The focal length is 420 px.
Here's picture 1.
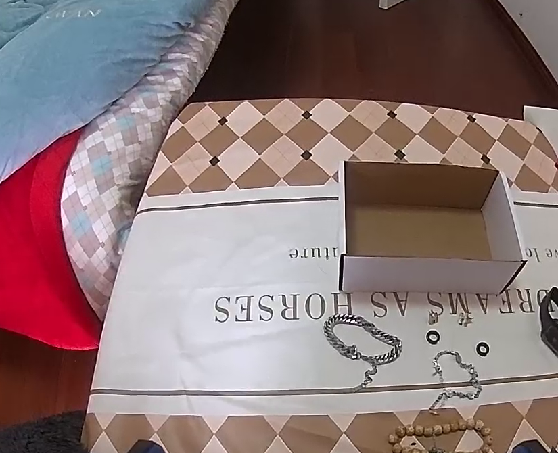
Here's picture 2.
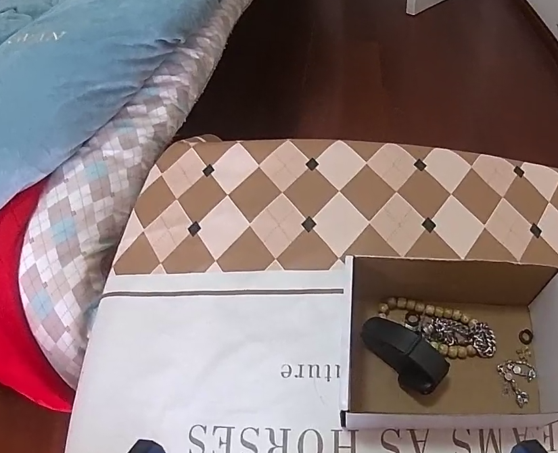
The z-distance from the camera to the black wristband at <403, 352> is 28.2 cm.
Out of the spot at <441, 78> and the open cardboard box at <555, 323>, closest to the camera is the open cardboard box at <555, 323>.
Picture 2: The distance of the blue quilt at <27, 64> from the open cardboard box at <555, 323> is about 63.9 cm.
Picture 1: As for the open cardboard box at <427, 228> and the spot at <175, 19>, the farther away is the spot at <175, 19>.
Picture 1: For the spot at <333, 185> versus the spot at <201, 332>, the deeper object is the spot at <333, 185>.
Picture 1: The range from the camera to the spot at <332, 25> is 165.1 cm.
